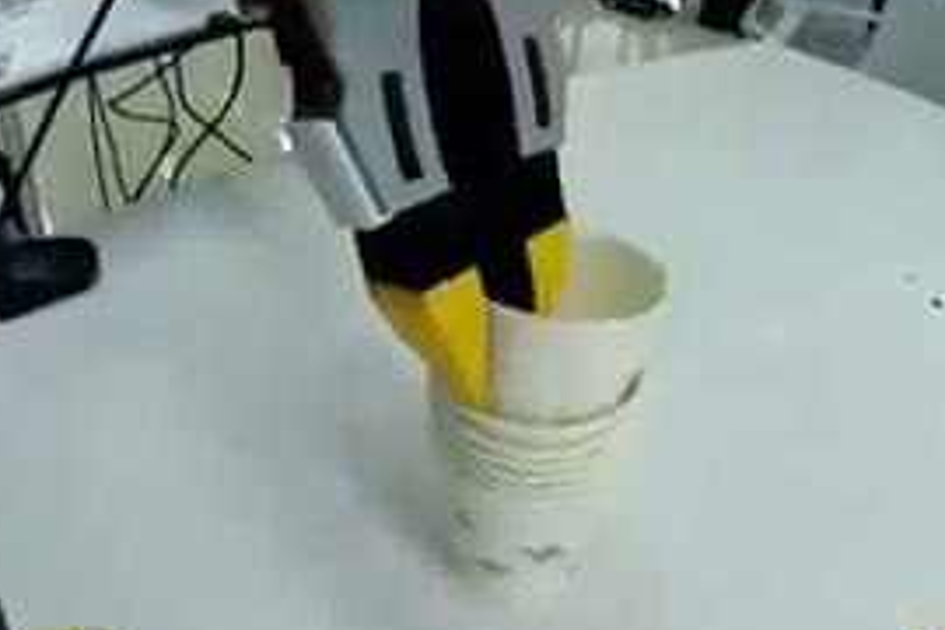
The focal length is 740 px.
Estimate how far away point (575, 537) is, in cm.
26.5
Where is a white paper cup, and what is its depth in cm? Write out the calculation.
Location: (561, 365)
Opposite edges: (491, 329), (652, 329)
Apparent size = 652 - 491 = 161 px
True size ~ 4.7 cm
Distance = focal length * true size / apparent size = 740 * 4.7 / 161 = 21.6 cm
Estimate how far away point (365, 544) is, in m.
0.306
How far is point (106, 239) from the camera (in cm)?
50.3
